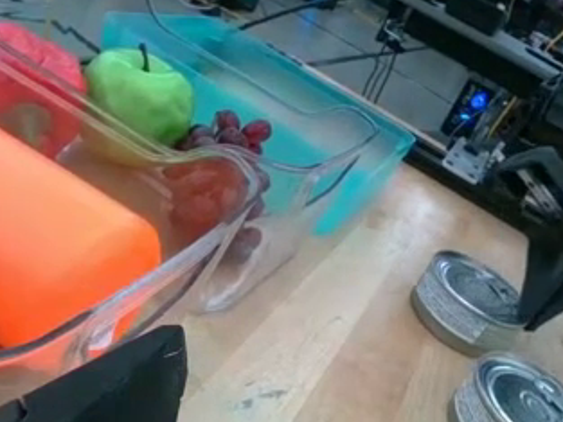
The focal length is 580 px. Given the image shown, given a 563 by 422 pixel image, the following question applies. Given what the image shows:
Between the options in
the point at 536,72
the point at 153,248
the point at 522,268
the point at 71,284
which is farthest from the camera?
the point at 536,72

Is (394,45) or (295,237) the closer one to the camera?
(295,237)

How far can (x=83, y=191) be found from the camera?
0.247m

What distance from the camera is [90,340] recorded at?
0.171 m

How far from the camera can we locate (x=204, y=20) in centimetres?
60.9

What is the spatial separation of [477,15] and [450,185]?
2.055 ft

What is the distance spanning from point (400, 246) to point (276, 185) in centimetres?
25.7

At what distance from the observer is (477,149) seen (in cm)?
81.9

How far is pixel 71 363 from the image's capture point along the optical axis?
0.171 meters

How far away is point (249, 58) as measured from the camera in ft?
2.044

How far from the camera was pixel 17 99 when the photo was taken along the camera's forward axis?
34.6 centimetres

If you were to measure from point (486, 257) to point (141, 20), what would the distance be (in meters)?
0.397

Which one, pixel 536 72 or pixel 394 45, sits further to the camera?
pixel 394 45

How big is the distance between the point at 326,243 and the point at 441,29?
0.866 meters

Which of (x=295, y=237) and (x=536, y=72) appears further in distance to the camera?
(x=536, y=72)

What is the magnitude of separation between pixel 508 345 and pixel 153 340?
15.74 inches

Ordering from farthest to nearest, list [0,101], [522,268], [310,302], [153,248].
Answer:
[522,268]
[310,302]
[0,101]
[153,248]

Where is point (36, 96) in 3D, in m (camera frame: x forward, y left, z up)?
(0.338, 0.134, 0.063)

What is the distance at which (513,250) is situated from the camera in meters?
0.637

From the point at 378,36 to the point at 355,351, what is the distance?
3.493ft

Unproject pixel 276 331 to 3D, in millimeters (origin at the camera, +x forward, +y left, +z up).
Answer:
(356, 2, -74)

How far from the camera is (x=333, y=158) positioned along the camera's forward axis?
1.088ft

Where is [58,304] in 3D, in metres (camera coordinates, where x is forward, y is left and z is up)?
(0.217, 0.080, -0.034)
